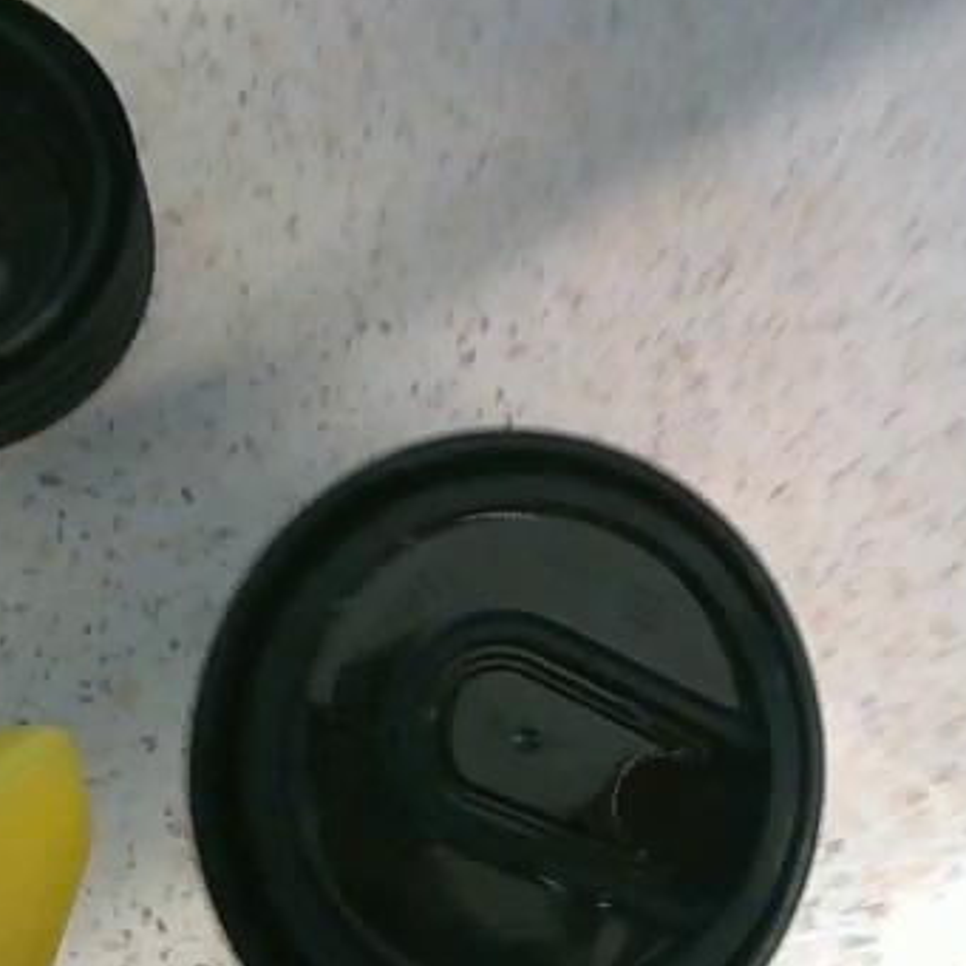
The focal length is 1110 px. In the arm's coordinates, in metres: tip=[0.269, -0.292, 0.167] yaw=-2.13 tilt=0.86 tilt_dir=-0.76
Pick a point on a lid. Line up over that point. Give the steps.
Lid: at (505, 746)
Spot straight below the gripper: (468, 792)
Error right in the image ≈ 0.004 m
Error up in the image ≈ 0.006 m
Image right, in the arm's axes = (cos(yaw), sin(yaw)) = (cos(-2.13), sin(-2.13)) = (-0.531, -0.848)
Image up, in the arm's axes = (-sin(yaw), cos(yaw)) = (0.848, -0.531)
Move = error right × image right + error up × image up = 0.004 × (-0.531, -0.848) + 0.006 × (0.848, -0.531) = (0.003, -0.007) m
Target = tip + move = (0.269, -0.292) + (0.003, -0.007) = (0.272, -0.299) m
Length of the move = √(0.003² + (-0.007)²) = 0.008 m
Lined up to begin with (within 0.02 m)? 0.008 < 0.02, so yes
